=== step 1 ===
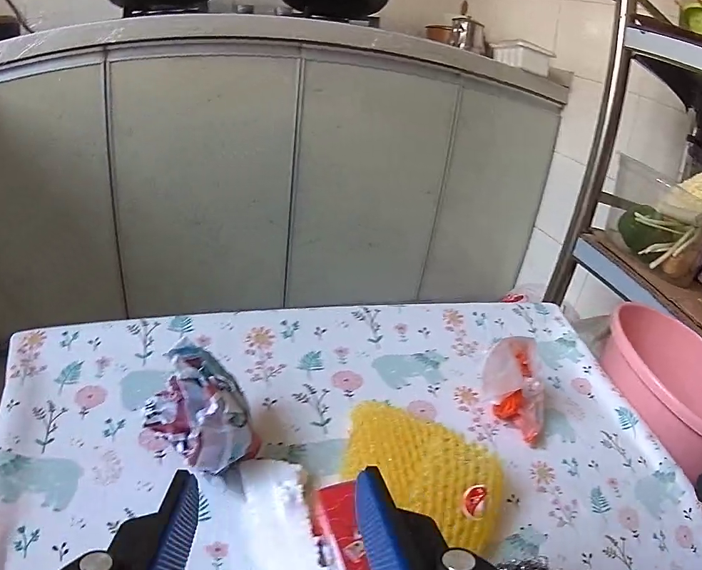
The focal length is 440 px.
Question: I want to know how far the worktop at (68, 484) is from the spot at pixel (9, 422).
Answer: Approx. 68 mm

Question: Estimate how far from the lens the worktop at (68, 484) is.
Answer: Approx. 191 mm

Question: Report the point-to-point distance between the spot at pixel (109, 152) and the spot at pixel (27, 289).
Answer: Approx. 390 mm

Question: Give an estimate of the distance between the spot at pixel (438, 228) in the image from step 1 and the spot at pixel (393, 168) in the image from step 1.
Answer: Approx. 232 mm

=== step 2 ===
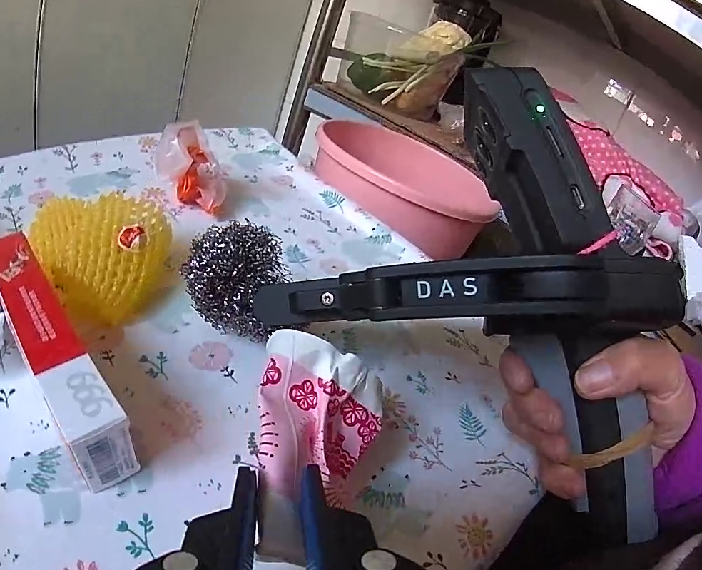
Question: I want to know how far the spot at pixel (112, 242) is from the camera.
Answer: Approx. 214 mm

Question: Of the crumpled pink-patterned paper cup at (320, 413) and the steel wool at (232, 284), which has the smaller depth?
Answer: The crumpled pink-patterned paper cup

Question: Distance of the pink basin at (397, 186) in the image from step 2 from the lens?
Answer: Approx. 405 mm

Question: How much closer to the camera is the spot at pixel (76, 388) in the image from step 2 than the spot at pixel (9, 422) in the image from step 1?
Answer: 80 mm

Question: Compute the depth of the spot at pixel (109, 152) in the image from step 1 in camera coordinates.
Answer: Approx. 790 mm

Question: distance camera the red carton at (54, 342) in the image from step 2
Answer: Approx. 141 mm

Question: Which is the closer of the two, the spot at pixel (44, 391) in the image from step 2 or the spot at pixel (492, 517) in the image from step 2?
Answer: The spot at pixel (44, 391) in the image from step 2

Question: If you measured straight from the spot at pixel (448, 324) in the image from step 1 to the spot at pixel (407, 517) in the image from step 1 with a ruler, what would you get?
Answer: Approx. 312 mm

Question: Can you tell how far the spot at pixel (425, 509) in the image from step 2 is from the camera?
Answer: Approx. 181 mm

